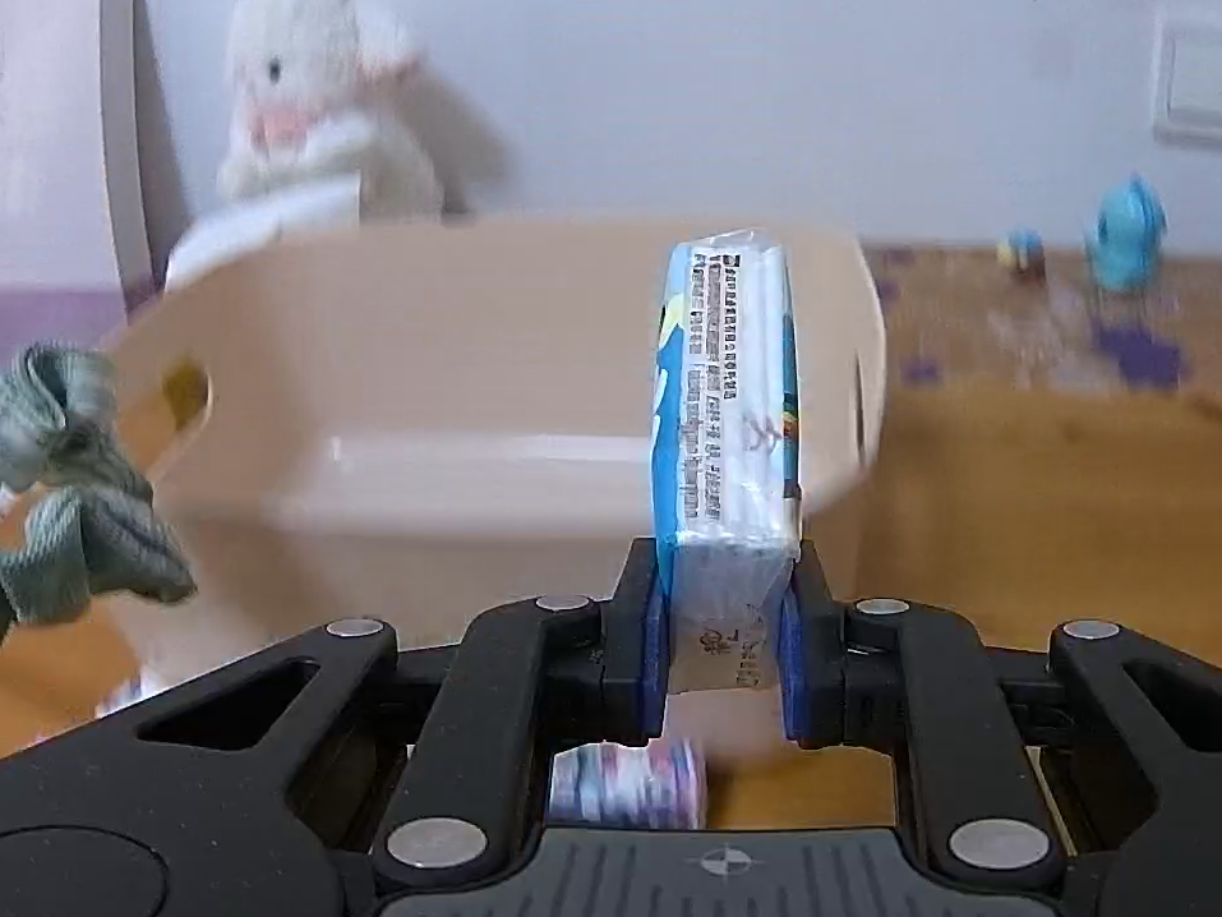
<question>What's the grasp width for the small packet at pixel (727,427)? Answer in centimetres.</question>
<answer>1.9</answer>
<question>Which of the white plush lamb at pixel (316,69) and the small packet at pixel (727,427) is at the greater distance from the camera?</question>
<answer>white plush lamb</answer>
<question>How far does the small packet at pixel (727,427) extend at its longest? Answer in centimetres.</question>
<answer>6.8</answer>
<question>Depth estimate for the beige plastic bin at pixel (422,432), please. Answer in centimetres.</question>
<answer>45.8</answer>
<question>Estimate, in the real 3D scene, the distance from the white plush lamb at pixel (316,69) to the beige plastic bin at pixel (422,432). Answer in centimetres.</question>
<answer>27.1</answer>
